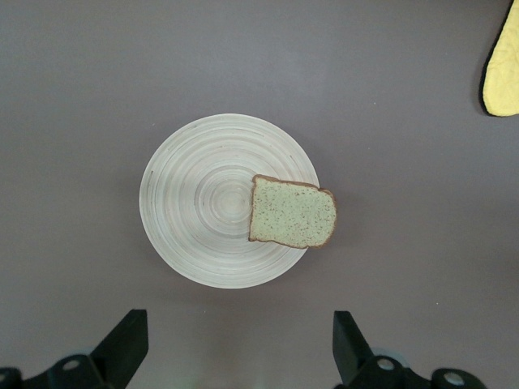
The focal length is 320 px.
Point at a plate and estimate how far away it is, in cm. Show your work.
Location: (197, 178)
Endpoints: (209, 285), (243, 115)
Span in pixels = √((243 − 209)² + (285 − 115)²) = 173 px
True span ≈ 30.0 cm
Distance = focal length × true span / span in pixels = 320 × 30.0 / 173 = 55.5 cm
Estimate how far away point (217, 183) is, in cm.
53.8
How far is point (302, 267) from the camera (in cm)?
59.1
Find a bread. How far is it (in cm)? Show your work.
Location: (294, 214)
Endpoints: (252, 207), (336, 220)
Span in pixels = √((336 − 252)² + (220 − 207)²) = 85 px
True span ≈ 13.9 cm
Distance = focal length × true span / span in pixels = 320 × 13.9 / 85 = 52.3 cm
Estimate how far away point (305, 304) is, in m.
0.607
